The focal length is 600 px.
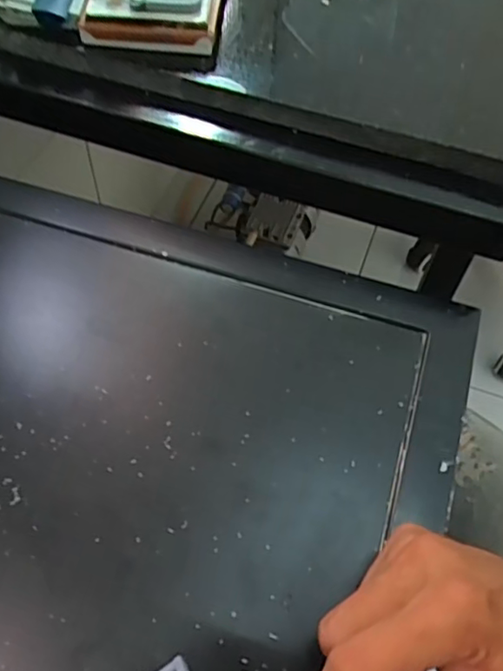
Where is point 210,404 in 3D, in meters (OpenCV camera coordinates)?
(-0.025, 0.043, 0.366)

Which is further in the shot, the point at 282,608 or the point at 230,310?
the point at 230,310

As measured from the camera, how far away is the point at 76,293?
40.9 cm

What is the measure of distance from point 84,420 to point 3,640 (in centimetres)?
12.4

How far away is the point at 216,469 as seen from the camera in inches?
13.51

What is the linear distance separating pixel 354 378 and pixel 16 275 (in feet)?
0.79

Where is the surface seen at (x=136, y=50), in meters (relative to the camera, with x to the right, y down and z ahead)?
(-0.082, -0.202, 0.446)

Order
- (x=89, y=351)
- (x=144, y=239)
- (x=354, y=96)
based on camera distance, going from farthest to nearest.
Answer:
(x=354, y=96) > (x=144, y=239) > (x=89, y=351)

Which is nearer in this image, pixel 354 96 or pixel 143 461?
pixel 143 461

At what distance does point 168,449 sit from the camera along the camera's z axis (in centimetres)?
34.8

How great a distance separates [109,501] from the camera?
0.33 m

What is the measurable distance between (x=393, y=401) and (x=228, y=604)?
0.16m

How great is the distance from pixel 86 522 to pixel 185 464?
0.06m

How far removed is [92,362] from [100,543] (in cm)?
11.6

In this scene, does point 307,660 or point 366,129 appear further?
point 366,129

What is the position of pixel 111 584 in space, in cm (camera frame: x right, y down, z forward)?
(-7.3, 13.0, 30.4)

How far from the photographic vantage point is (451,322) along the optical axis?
1.370ft

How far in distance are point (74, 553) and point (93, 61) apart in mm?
345

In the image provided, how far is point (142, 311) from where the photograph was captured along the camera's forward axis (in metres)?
0.40

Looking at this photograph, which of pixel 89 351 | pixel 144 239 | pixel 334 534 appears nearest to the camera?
pixel 334 534

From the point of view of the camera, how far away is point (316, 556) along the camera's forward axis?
317mm

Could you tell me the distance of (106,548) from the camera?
0.31m

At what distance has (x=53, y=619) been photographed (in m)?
0.29
